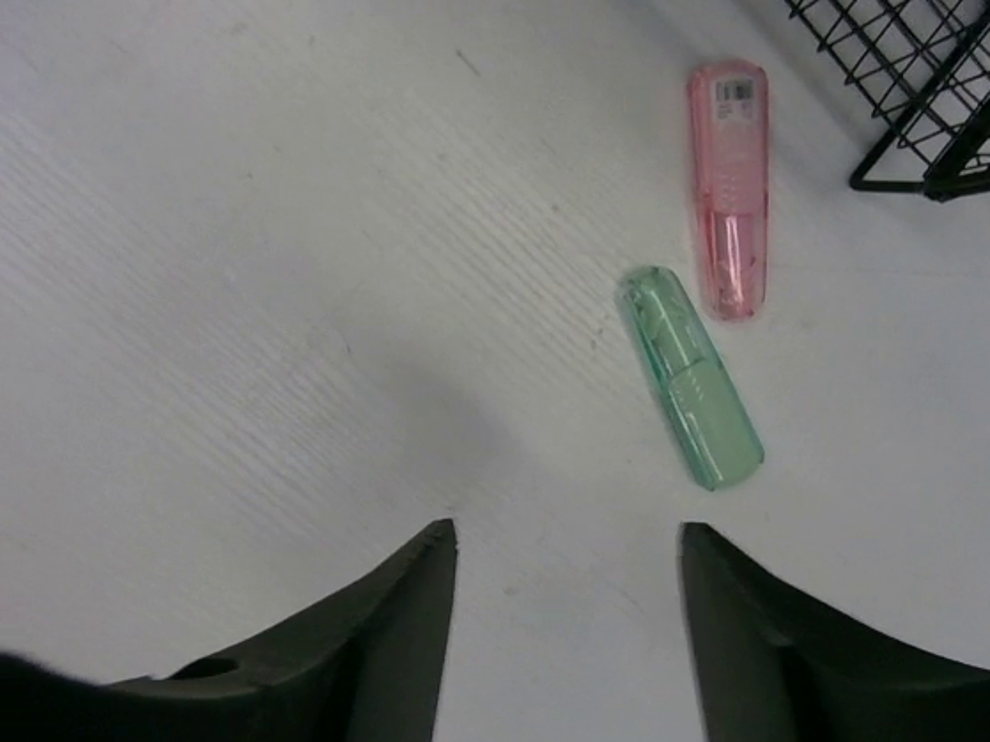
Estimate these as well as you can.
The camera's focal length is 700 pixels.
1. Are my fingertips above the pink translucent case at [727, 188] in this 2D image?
no
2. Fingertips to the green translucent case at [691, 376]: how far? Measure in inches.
4.5 inches
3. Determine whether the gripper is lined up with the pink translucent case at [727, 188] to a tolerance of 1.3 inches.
no
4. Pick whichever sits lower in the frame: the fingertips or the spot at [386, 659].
the spot at [386, 659]
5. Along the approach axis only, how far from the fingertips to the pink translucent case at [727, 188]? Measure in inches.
5.3 inches
